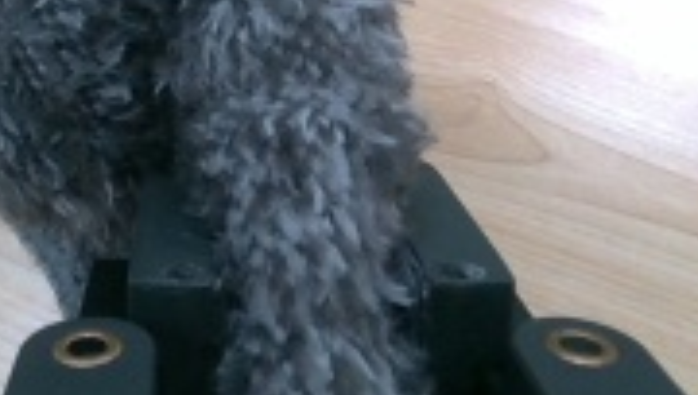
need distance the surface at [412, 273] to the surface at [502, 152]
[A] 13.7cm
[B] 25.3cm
[A] 13.7cm
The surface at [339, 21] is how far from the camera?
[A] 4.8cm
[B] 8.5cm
[B] 8.5cm
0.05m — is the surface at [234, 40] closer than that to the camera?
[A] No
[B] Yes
[A] No
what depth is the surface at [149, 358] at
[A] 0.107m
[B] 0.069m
[B] 0.069m
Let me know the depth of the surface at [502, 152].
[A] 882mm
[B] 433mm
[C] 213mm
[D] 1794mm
[C] 213mm
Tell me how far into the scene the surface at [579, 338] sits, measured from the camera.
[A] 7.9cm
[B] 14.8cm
[A] 7.9cm
